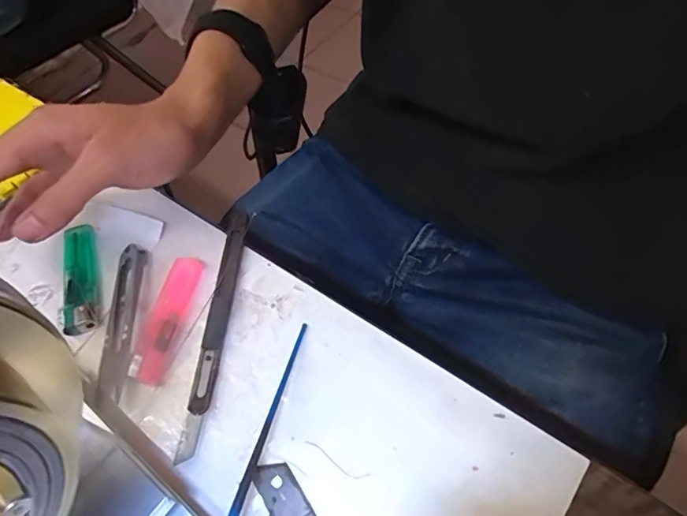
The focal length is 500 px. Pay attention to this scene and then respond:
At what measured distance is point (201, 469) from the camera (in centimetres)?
24.7

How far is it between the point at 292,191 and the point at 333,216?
5.3cm

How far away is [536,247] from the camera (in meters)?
0.377

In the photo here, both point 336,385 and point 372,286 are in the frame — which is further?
point 372,286

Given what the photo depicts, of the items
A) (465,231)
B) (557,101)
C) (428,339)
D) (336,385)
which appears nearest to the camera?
(336,385)

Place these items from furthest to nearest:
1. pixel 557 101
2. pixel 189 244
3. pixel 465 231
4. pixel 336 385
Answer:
pixel 465 231, pixel 189 244, pixel 557 101, pixel 336 385

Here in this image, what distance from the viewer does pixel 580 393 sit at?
37.1cm

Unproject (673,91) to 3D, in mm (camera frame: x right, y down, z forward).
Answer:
(174, -87, 264)

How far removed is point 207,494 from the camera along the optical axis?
241 mm

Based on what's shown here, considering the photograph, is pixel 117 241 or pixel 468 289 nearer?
pixel 117 241

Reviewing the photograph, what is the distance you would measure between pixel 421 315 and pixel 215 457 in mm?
236

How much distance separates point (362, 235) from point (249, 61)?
16.7cm

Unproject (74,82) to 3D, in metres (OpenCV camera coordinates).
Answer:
(-0.834, -0.544, 1.554)

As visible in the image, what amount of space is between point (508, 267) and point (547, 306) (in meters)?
0.042

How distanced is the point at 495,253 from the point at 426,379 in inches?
6.58

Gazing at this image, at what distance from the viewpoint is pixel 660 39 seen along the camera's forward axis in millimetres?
257

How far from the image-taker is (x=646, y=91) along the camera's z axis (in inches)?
10.63

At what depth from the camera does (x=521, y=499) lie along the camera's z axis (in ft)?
0.732

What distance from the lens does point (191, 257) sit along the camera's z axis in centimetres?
31.7

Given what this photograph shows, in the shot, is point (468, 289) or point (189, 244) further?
point (468, 289)

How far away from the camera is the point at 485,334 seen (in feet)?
1.365

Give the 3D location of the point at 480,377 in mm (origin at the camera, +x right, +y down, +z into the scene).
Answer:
(111, 97, 409)

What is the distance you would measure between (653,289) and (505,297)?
103 millimetres
